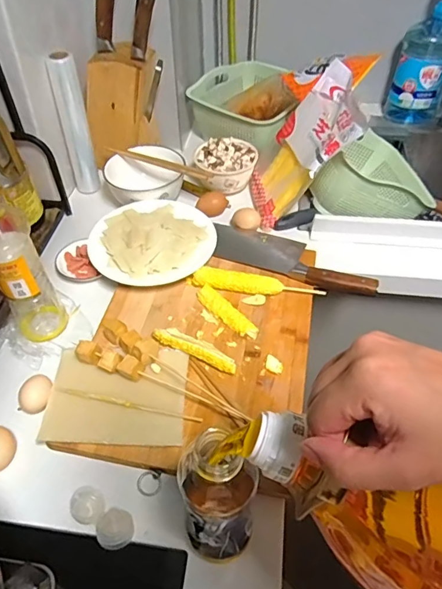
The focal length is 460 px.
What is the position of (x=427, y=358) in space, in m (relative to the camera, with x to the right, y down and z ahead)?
(0.105, 0.033, 0.239)

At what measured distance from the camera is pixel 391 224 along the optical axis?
79.4 cm

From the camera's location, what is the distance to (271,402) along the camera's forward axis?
59.3 cm

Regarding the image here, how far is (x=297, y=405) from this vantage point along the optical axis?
59.4cm

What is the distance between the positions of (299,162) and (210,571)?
65.9 centimetres

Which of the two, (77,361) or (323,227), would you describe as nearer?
(77,361)

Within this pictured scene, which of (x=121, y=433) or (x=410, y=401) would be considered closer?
(x=410, y=401)

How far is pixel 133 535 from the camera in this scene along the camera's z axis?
0.498 m

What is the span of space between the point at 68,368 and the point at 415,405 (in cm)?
50.2

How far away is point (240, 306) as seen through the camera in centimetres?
69.9

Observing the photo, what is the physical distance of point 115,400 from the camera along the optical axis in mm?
579

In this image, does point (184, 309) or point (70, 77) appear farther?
point (70, 77)

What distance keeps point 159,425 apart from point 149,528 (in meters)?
0.117

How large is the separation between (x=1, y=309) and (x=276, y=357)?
40.3 centimetres

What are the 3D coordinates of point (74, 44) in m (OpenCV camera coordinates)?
(-0.269, -0.457, 0.856)

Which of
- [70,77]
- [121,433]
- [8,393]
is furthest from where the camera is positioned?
[70,77]

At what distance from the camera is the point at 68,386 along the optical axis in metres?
0.596

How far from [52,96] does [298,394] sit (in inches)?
25.21

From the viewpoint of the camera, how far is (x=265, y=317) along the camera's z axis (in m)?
0.687

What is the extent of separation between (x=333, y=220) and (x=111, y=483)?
555 millimetres

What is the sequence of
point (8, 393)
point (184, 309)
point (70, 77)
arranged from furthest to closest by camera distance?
point (70, 77)
point (184, 309)
point (8, 393)

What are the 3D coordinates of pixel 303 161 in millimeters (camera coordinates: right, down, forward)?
(144, -233, 834)

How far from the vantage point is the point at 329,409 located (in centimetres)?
23.8
